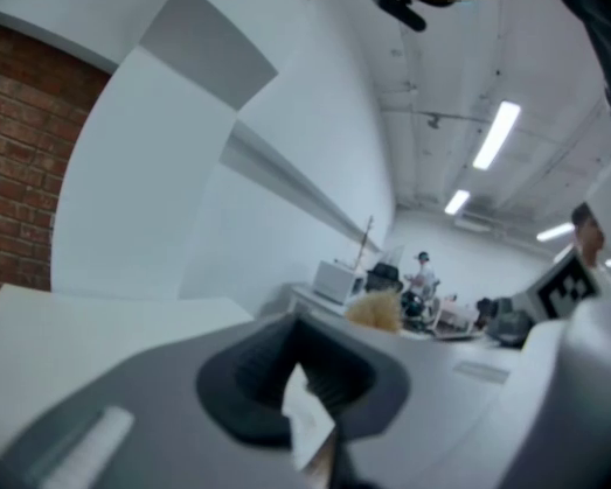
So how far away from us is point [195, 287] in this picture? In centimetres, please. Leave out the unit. 73.2
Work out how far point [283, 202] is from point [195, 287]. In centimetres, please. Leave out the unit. 68.4
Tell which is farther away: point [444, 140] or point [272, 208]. point [444, 140]
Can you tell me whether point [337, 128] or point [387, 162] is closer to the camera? point [337, 128]
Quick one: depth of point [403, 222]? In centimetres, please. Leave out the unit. 486.1
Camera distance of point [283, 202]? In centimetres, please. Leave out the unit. 106.3
